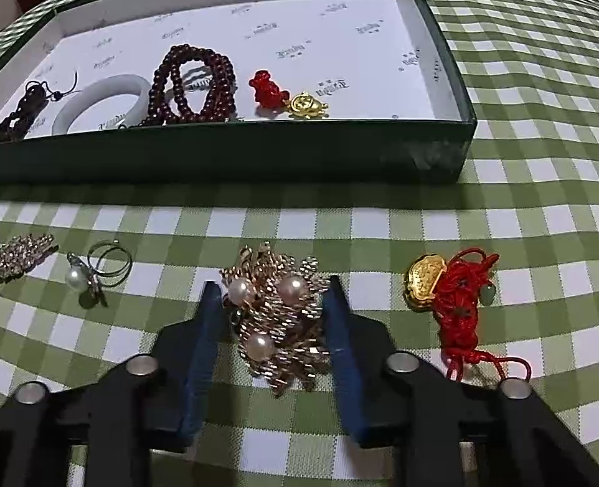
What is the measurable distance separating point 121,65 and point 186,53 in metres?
0.078

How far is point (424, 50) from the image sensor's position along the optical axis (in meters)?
0.187

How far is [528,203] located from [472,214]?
0.030m

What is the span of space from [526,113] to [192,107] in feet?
0.617

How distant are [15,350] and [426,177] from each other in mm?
190

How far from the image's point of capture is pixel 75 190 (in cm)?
17.3

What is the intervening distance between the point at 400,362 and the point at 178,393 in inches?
1.92

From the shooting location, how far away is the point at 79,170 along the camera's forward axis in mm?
163

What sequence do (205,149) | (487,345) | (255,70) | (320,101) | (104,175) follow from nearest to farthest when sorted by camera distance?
1. (487,345)
2. (205,149)
3. (104,175)
4. (320,101)
5. (255,70)

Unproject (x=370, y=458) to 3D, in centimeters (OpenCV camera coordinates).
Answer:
(2.3, 6.7, 10.3)

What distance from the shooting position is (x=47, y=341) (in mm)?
129

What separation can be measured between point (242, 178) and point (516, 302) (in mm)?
122

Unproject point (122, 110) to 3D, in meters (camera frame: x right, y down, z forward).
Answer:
(-0.107, -0.079, 0.203)

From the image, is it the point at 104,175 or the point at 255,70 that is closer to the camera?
the point at 104,175

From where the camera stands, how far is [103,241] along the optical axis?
0.505ft

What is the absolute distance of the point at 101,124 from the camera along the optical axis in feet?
0.649

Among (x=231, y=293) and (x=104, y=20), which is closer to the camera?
(x=231, y=293)

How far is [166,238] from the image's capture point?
5.99 inches

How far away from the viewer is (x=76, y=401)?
0.069 meters

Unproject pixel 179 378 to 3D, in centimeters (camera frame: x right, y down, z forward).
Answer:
(-2.6, 3.1, 7.9)

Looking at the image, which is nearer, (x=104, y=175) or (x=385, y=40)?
(x=104, y=175)

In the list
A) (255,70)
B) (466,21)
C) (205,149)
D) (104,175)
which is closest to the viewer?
(205,149)

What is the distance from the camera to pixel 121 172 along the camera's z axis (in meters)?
0.162
